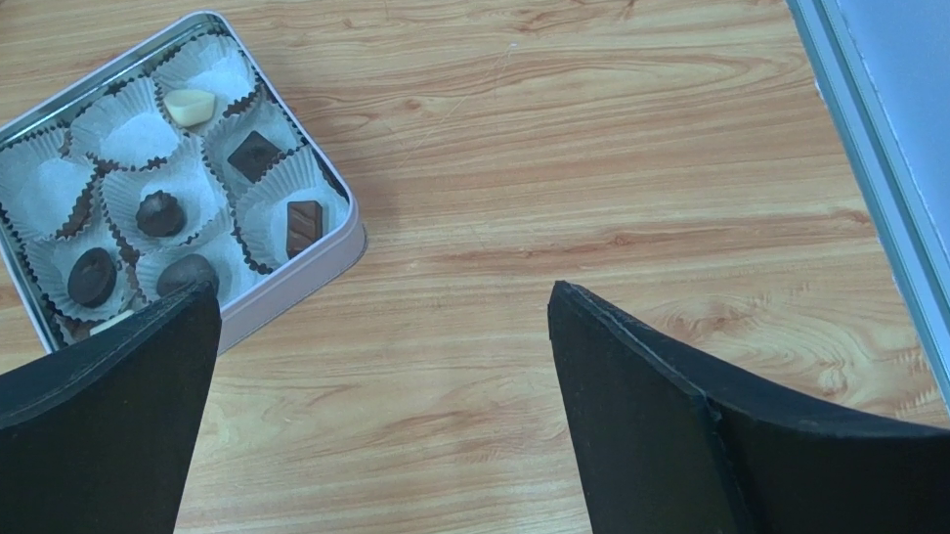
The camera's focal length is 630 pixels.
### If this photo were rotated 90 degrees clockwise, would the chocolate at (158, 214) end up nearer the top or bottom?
top

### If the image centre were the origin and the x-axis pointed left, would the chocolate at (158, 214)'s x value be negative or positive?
positive

